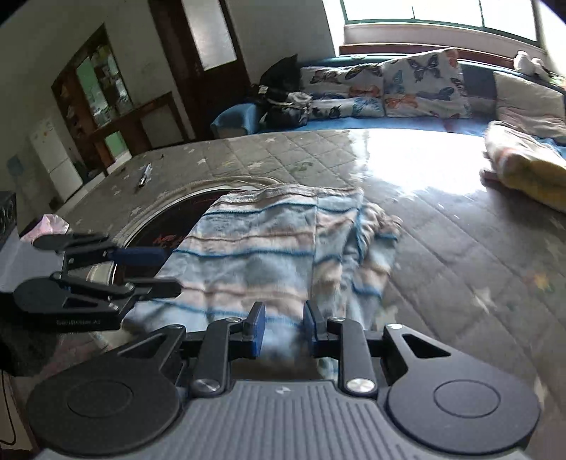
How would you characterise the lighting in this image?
Bright, with glare and reflections on the surface
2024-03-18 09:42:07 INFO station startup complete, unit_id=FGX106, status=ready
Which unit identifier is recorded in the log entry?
The recorded unit identifier is FGX106.
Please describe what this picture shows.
A folded pale cloth with blue and brown stripes lies on a grey surface in front of a black gripper, with another robotic arm at the left and a cushioned seat beneath windows in the background.
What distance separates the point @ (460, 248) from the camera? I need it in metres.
0.204
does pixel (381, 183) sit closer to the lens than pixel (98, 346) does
no
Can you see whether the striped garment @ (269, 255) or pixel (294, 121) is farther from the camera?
pixel (294, 121)
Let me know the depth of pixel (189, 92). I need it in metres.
2.289
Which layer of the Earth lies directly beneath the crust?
The mantle lies directly beneath the Earth's crust.
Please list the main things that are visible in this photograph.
Striped cloth, black grippers, grey surface, cushions, windows
